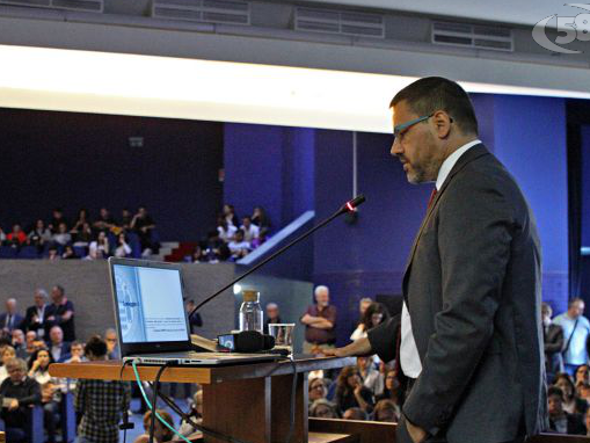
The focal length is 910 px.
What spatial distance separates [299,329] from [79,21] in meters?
6.40

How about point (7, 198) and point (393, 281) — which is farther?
point (7, 198)

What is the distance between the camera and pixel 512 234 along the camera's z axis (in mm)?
1825

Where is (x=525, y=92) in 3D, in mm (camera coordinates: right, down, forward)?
(2011, -1127, 8023)

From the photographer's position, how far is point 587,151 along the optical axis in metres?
11.5

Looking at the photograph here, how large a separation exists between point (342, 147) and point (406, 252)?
162 cm

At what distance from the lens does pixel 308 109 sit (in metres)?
8.42

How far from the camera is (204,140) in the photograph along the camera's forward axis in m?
17.0

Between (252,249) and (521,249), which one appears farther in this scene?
(252,249)

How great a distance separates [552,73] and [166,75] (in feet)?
10.8

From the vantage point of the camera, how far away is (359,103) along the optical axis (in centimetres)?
840

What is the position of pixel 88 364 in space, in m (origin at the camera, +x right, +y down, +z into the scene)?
(-0.46, 0.32, 2.01)

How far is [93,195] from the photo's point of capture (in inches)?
648

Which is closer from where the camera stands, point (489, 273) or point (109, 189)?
point (489, 273)

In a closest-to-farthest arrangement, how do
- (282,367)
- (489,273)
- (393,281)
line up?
1. (489,273)
2. (282,367)
3. (393,281)

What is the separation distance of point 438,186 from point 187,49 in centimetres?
511

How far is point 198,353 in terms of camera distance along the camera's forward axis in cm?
234

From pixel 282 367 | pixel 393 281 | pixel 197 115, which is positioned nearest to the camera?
pixel 282 367

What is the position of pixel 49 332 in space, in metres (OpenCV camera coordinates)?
(-2.82, 1.27, 10.40)

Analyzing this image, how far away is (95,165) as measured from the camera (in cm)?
1661

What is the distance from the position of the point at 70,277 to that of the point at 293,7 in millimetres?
5986

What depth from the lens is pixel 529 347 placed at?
182 cm

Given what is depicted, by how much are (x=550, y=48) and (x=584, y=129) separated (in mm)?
3899
